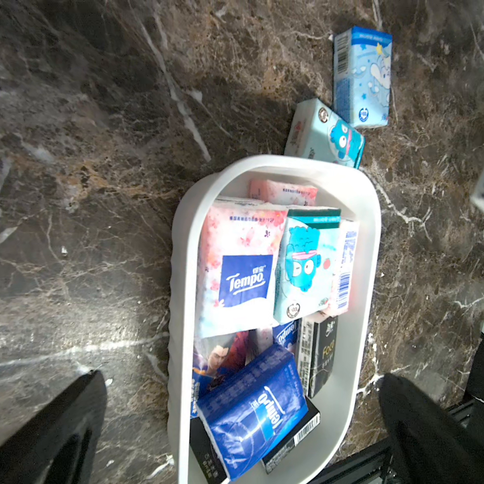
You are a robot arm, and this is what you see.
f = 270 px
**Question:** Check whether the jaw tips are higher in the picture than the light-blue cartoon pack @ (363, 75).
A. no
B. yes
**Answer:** A. no

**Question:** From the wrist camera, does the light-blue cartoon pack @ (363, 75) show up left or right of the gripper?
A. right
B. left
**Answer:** A. right

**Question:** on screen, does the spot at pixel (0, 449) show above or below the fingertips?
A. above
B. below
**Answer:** B. below

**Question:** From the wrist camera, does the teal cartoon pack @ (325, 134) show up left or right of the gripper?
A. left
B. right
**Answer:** B. right

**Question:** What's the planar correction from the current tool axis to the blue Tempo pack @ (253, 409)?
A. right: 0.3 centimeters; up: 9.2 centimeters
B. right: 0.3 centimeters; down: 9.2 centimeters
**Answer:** B. right: 0.3 centimeters; down: 9.2 centimeters

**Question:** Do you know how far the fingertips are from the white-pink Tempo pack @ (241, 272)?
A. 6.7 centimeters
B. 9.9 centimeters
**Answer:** A. 6.7 centimeters

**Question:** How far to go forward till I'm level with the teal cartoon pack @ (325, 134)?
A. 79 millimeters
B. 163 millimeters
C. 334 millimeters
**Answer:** B. 163 millimeters

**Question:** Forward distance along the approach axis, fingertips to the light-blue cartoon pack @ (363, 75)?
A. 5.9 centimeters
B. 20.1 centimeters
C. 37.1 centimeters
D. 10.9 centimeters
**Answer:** B. 20.1 centimeters

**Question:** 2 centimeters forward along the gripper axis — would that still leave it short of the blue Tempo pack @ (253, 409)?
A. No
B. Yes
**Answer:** B. Yes

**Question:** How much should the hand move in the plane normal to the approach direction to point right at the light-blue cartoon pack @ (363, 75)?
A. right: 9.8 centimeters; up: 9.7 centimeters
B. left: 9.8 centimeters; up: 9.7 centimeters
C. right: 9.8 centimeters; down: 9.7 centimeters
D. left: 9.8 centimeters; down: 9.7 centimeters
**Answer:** A. right: 9.8 centimeters; up: 9.7 centimeters

